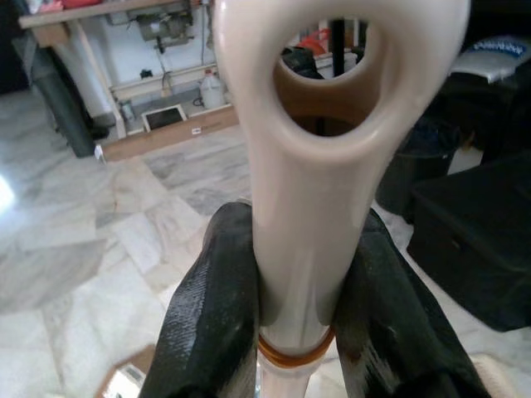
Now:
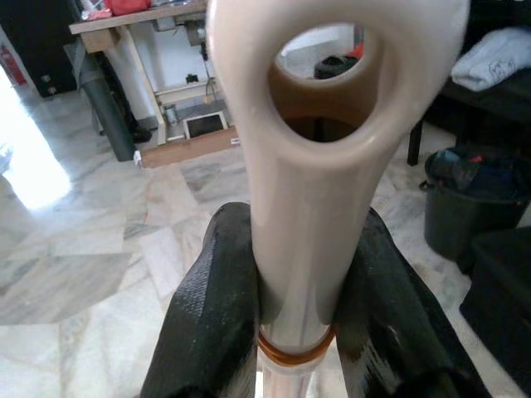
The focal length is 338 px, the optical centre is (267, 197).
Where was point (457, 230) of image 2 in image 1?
[400, 185]
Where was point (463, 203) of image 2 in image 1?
[402, 161]
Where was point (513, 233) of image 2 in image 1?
[444, 179]
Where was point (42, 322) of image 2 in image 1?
[23, 310]
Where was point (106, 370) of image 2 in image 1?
[99, 340]
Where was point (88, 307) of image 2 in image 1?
[70, 290]
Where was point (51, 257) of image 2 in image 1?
[20, 252]
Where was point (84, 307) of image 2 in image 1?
[65, 291]
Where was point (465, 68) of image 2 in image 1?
hidden
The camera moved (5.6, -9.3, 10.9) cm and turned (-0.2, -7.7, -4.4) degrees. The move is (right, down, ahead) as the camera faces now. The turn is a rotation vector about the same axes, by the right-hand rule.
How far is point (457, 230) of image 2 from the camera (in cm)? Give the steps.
Match in image 1: (400, 185)
Lens distortion: small
With the camera's turn undone = (400, 185) rotated by (0.2, 7.7, 4.4) degrees = (456, 196)
Disparity in y = 196 - 230 = -34 px
Pixels from centre = 196 - 197 = -1 px
Depth = (focal length * move down - pixels from centre * move ahead) / disparity = (338 * (-9.3) - (-1) * 10.9) / (-34) = (-3143.4 - (-10.9)) / (-34) = -3132.5 / (-34) = 92.1 cm
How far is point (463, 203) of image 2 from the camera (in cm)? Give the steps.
Match in image 1: (402, 161)
Lens distortion: small
With the camera's turn undone = (402, 161) rotated by (0.2, 7.7, 4.4) degrees = (461, 170)
Disparity in y = 170 - 203 = -33 px
Pixels from centre = 170 - 197 = -27 px
Depth = (focal length * move down - pixels from centre * move ahead) / disparity = (338 * (-9.3) - (-27) * 10.9) / (-33) = (-3143.4 - (-294.3)) / (-33) = -2849.1 / (-33) = 86.3 cm
